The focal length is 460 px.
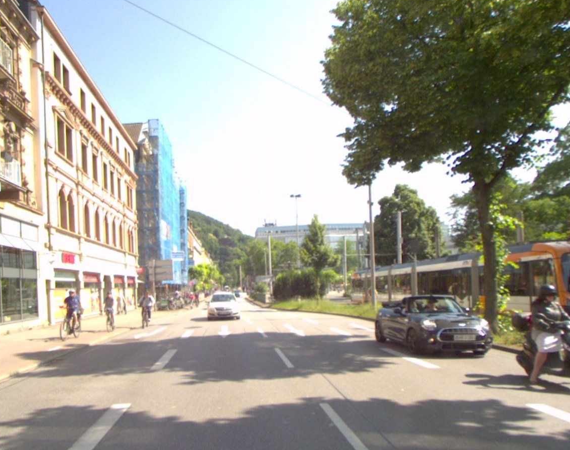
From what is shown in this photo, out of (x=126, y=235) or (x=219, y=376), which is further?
(x=126, y=235)

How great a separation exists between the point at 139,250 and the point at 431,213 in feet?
134

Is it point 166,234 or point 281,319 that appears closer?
point 281,319

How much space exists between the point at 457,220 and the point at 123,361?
3932 centimetres

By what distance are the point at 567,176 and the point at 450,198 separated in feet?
66.3

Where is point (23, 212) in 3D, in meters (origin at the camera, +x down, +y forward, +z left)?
(-0.62, 18.94, 11.53)

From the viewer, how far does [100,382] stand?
8.13 m

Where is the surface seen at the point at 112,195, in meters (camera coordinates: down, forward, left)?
(-2.28, 34.57, 13.46)

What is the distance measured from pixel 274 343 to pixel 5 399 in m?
7.99

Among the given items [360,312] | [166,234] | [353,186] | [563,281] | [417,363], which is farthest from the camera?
[166,234]

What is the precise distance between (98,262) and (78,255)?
13.4 feet

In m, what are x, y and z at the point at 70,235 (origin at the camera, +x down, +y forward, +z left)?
(0.52, 24.49, 12.12)

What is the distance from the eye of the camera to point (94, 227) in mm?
29437

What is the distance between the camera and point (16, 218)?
1825 centimetres

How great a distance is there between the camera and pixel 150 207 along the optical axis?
48.6 meters

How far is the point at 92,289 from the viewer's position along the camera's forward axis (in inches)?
1119

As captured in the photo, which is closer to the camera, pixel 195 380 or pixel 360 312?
pixel 195 380

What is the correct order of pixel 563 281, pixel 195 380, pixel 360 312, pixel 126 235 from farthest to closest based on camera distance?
pixel 126 235, pixel 360 312, pixel 563 281, pixel 195 380

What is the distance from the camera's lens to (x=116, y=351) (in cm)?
1256

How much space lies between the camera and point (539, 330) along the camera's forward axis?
24.8ft

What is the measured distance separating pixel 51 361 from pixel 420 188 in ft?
202

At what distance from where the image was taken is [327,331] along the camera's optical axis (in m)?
17.1

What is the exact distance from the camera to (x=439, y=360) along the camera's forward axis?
10603mm
